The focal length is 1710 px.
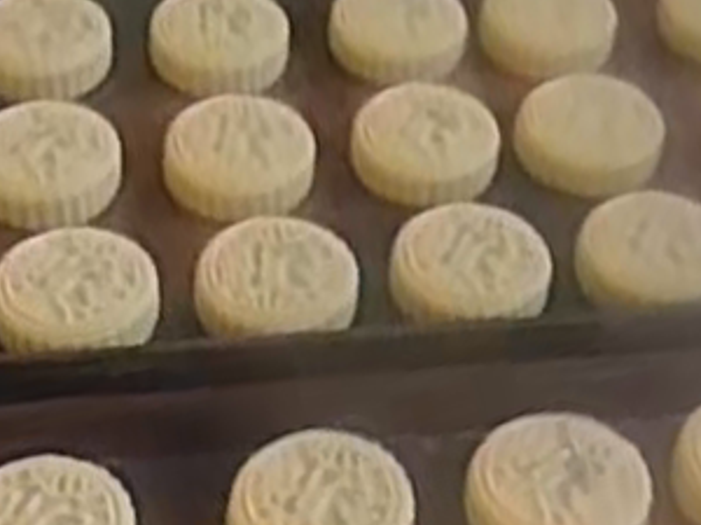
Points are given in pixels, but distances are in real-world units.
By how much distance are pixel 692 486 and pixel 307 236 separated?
0.202 meters

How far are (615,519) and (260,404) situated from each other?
15.2 cm

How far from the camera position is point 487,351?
0.748 m

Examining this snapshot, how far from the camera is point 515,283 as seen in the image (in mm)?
772

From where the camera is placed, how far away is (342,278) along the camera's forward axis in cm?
75.7

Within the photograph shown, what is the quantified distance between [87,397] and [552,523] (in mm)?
198

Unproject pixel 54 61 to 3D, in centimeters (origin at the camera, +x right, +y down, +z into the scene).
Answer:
(-15.0, -10.2, 86.5)

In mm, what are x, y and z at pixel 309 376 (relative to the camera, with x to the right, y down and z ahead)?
(-17, 48, 720)

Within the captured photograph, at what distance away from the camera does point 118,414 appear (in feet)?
2.308

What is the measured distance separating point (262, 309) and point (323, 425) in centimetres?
6.8

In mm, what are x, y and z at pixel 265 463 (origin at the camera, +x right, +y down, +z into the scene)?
(-34, 80, 676)

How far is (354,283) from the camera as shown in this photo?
29.88 inches

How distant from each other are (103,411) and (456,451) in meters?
0.146

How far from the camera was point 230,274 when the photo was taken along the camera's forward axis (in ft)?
2.469

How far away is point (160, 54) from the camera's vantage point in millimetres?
877

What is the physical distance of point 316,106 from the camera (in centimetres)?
89.5

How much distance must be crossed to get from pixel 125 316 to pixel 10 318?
0.049m

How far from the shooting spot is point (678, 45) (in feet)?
3.066
